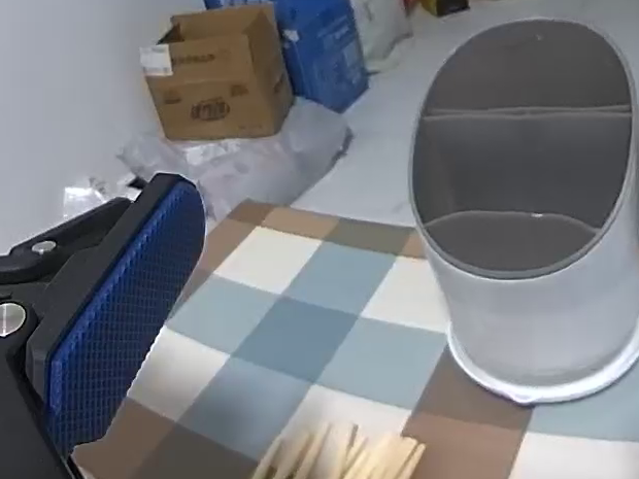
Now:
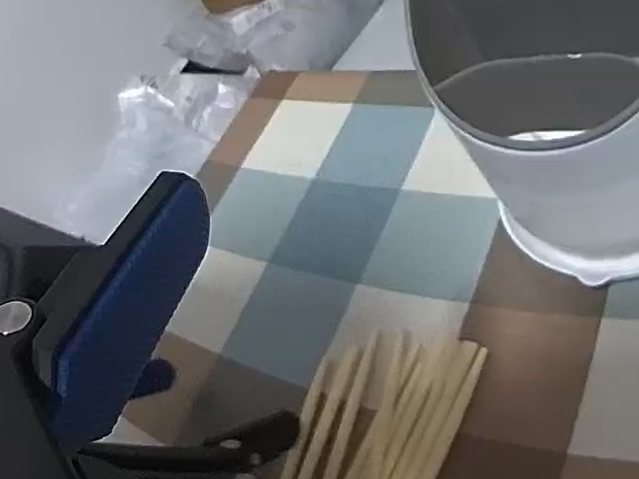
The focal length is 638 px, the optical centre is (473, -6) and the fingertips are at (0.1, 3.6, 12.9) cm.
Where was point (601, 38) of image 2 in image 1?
[556, 206]
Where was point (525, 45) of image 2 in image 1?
[497, 203]
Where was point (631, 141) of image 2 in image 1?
[570, 283]
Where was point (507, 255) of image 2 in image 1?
[450, 375]
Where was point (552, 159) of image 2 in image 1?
[506, 287]
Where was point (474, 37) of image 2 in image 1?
[454, 193]
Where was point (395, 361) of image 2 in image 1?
[342, 446]
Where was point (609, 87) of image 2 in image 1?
[559, 241]
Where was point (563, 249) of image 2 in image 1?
[498, 375]
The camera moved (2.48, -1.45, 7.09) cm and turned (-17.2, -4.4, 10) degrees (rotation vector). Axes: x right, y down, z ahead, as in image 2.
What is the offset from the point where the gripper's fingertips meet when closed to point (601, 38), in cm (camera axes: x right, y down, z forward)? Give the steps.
In image 1: (556, 206)
Lens distortion: too large to triangulate
Depth by eye ≈ 24.7 cm
Right of the camera = (x − centre x) × depth ÷ focal length = (601 − 473) × 24.7 ÷ 638 = 5.0 cm
Down from the camera = (y − centre y) × depth ÷ focal length = (38 − (-6)) × 24.7 ÷ 638 = 1.7 cm
Offset = (right, down, depth) − fingertips = (5.0, 1.7, 24.7) − (0.1, 3.6, 12.9) = (4.9, -1.9, 11.8) cm
Between the fingers? no
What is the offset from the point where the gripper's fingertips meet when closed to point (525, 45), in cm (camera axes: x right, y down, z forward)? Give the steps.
In image 1: (497, 203)
Lens distortion: too large to triangulate
Depth by eye ≈ 26.0 cm
Right of the camera = (x − centre x) × depth ÷ focal length = (525 − 473) × 26.0 ÷ 638 = 2.1 cm
Down from the camera = (y − centre y) × depth ÷ focal length = (45 − (-6)) × 26.0 ÷ 638 = 2.1 cm
Offset = (right, down, depth) − fingertips = (2.1, 2.1, 26.0) − (0.1, 3.6, 12.9) = (2.0, -1.5, 13.1) cm
Between the fingers? no
